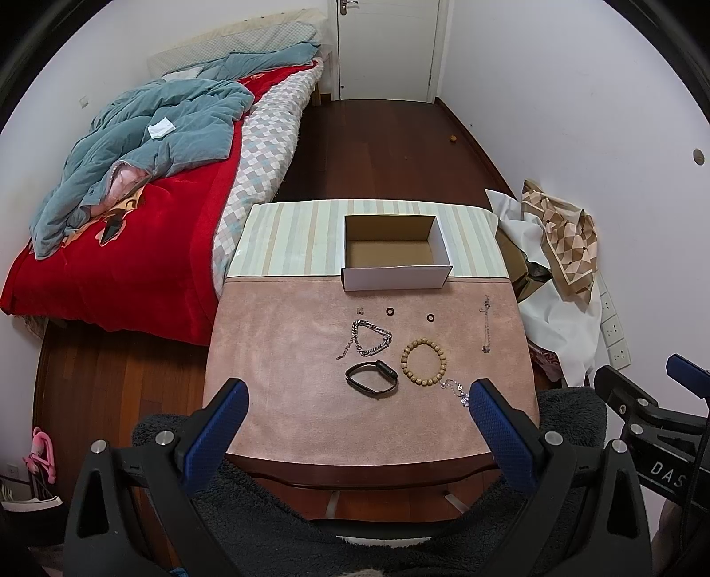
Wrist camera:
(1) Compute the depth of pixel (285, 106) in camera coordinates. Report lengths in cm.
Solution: 89.3 centimetres.
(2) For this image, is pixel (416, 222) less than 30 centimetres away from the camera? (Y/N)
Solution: N.
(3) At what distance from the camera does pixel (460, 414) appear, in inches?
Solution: 15.1 inches.
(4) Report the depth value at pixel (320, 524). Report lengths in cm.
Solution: 33.3 centimetres.
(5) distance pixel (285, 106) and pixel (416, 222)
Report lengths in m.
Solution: 0.870 metres.
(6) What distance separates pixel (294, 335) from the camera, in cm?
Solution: 44.9 centimetres.
